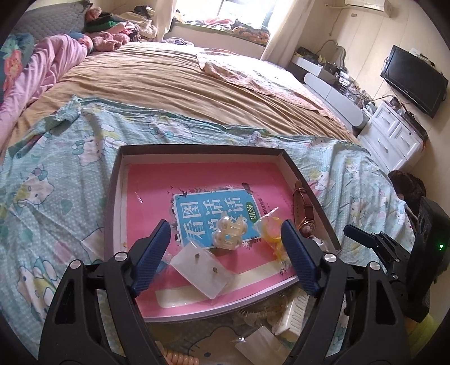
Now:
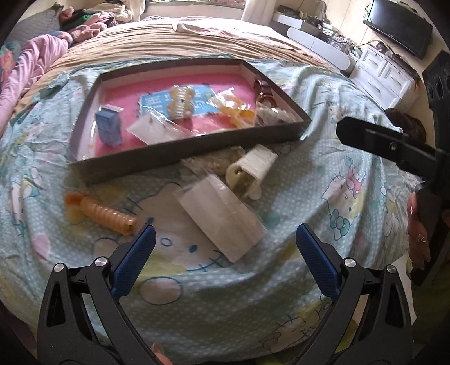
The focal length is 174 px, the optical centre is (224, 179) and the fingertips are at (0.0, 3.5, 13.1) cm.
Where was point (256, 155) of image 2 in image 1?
[297, 306]
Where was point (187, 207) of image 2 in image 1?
[242, 350]
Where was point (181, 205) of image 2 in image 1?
[236, 348]
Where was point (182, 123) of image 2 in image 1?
[228, 256]
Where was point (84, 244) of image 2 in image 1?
out of view
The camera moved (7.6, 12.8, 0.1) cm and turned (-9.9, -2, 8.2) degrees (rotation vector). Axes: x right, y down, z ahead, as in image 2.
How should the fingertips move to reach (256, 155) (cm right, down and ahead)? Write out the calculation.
Same point in image 1: (297, 306)
Lens distortion: too large to triangulate
Depth ≈ 16.4 cm
Right of the camera = (x − centre x) × depth ÷ focal length = (256 − 224) × 16.4 ÷ 174 = 3.0 cm
Down from the camera = (y − centre y) × depth ÷ focal length = (155 − 179) × 16.4 ÷ 174 = -2.3 cm
Offset = (right, down, depth) − fingertips = (3.0, -2.3, 16.4) − (0.0, 3.5, 13.1) = (3.0, -5.8, 3.3) cm
Would closing now pinch that exact spot? no
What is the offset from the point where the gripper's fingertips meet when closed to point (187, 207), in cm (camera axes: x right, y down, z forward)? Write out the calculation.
Same point in image 1: (242, 350)
Lens distortion: too large to triangulate
Depth ≈ 13.8 cm
Right of the camera = (x − centre x) × depth ÷ focal length = (187 − 224) × 13.8 ÷ 174 = -2.9 cm
Down from the camera = (y − centre y) × depth ÷ focal length = (207 − 179) × 13.8 ÷ 174 = 2.2 cm
Offset = (right, down, depth) − fingertips = (-2.9, 2.2, 13.8) − (0.0, 3.5, 13.1) = (-2.9, -1.3, 0.7) cm
Would closing now pinch that exact spot? maybe
